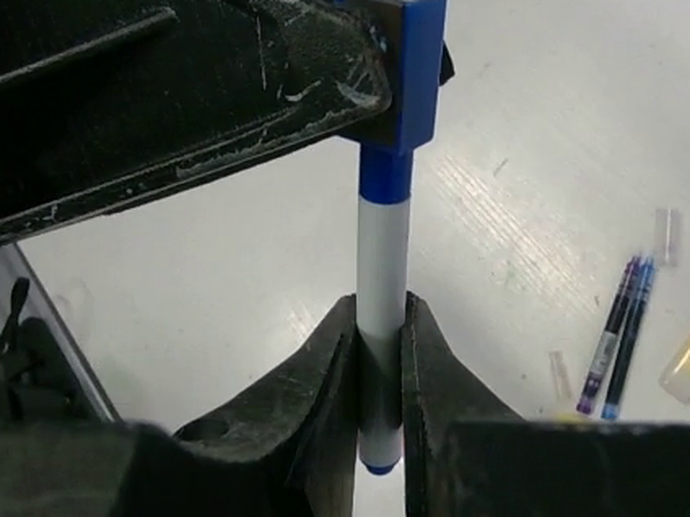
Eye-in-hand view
(1) What's the camera's distance to the point at [319, 459] in meters? Roughly is fine.
Solution: I'd estimate 0.08 m.
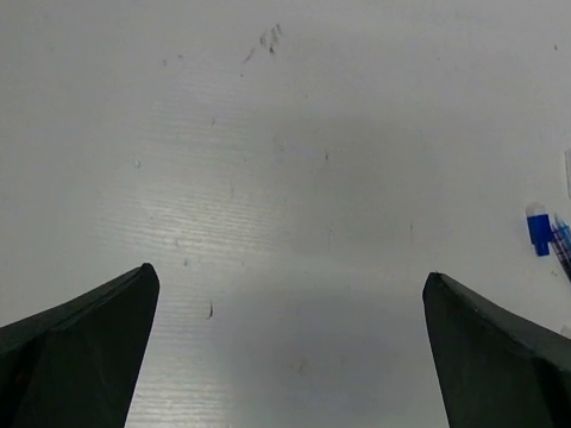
(2) What's the camera's distance to the point at [479, 365] in meters? Roughly is fine.
Solution: I'd estimate 0.10 m.
